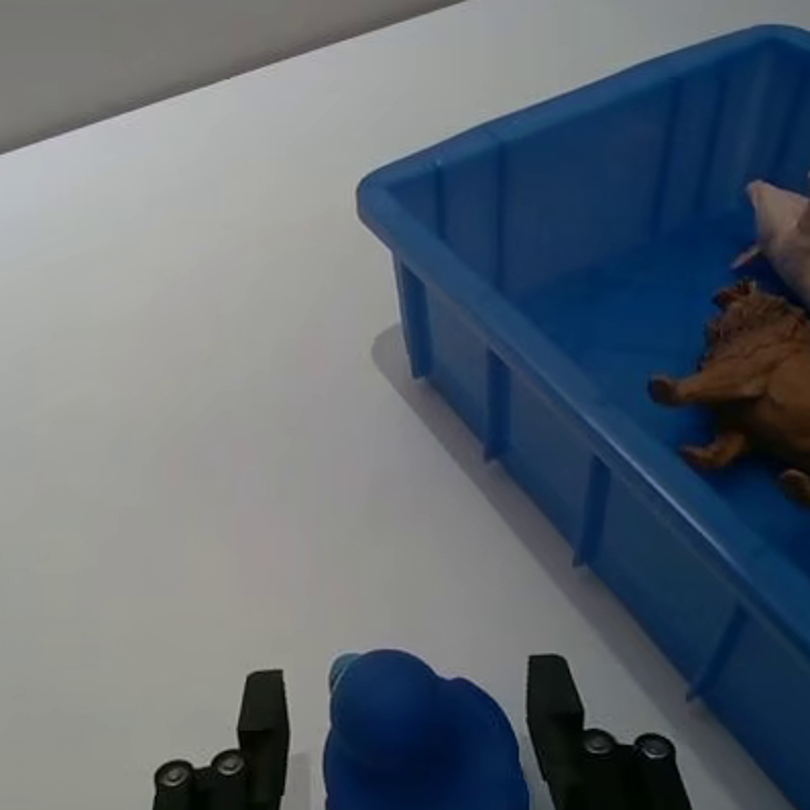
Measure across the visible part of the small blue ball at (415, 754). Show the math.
Actual size ≈ 4.3 cm
Edge pixels: (324, 756), (519, 753)
Size in pixels = sqrt((519 - 324)^2 + (756 - 753)^2) = 195 px
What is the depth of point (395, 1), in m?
0.493
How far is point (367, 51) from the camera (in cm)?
46.4
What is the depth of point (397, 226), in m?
0.225
